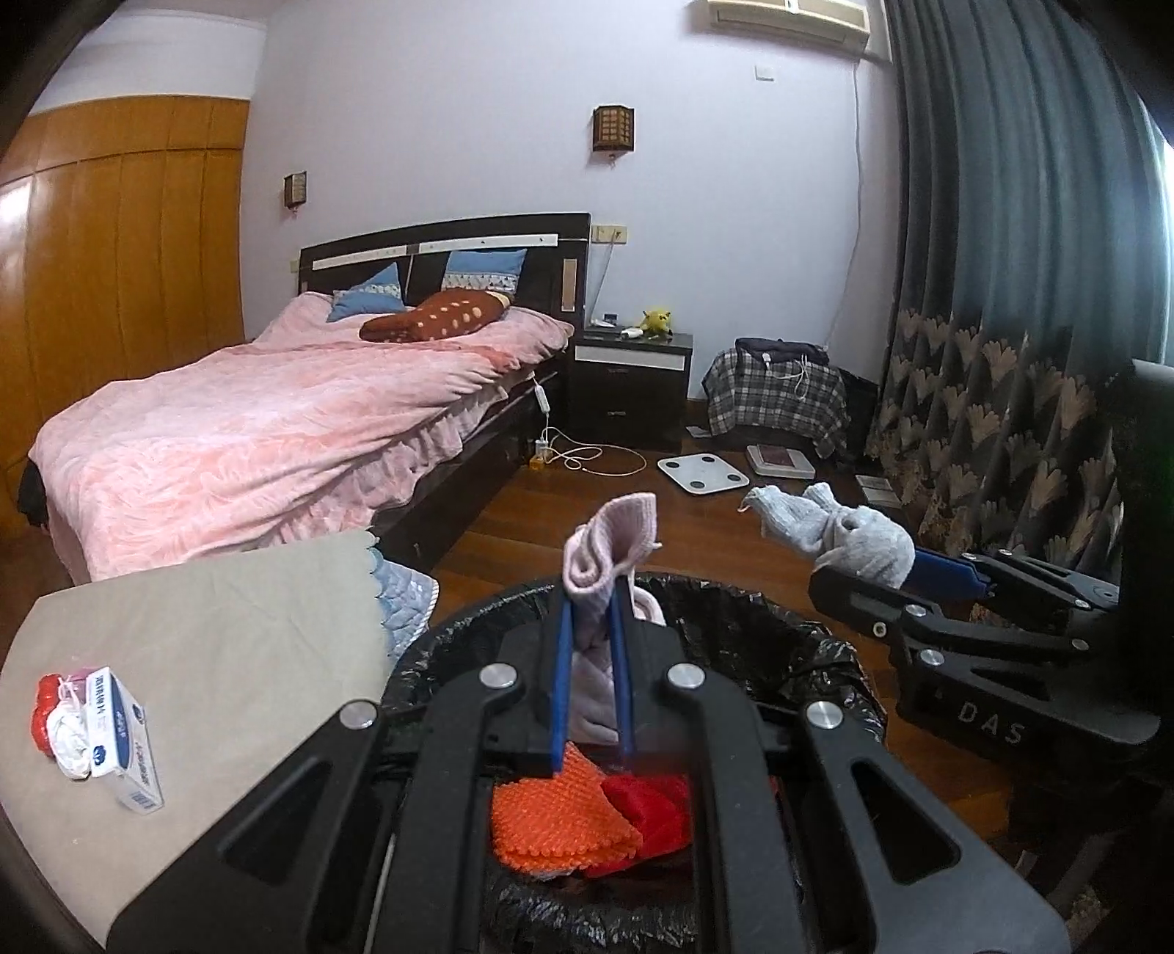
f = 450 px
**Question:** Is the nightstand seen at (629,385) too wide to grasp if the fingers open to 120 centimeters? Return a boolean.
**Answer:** False

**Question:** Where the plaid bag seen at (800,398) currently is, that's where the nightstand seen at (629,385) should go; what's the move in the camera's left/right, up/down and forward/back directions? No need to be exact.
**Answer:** Right: 75 centimeters / down: 4 centimeters / back: 5 centimeters

